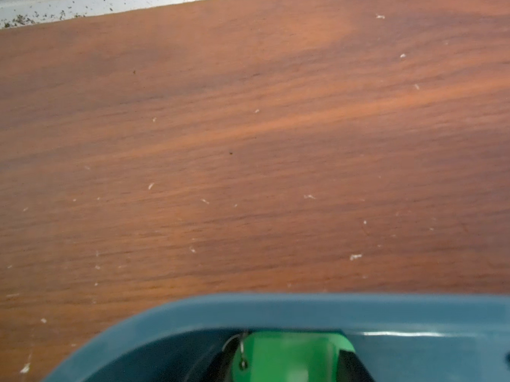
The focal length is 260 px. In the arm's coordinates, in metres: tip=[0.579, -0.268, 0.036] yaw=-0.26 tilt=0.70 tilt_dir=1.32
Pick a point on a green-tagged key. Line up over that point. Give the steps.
Green-tagged key: pixel (286, 367)
Where the gripper would land: (280, 355)
Offset right in the image ≈ 0.002 m
Offset up in the image ≈ 0.001 m
Image right, in the arm's axes = (cos(yaw), sin(yaw)) = (cos(-0.26), sin(-0.26)) = (0.966, -0.257)
Image up, in the arm's axes = (-sin(yaw), cos(yaw)) = (0.257, 0.966)
Move = offset right × image right + offset up × image up = 0.002 × (0.966, -0.257) + 0.001 × (0.257, 0.966) = (0.002, 0.000) m
Goal = tip + move = (0.579, -0.268) + (0.002, 0.000) = (0.581, -0.268) m
Length of the move = √(0.002² + 0.000²) = 0.002 m
Lined up already (within 0.02 m)? 0.002 < 0.02, so yes
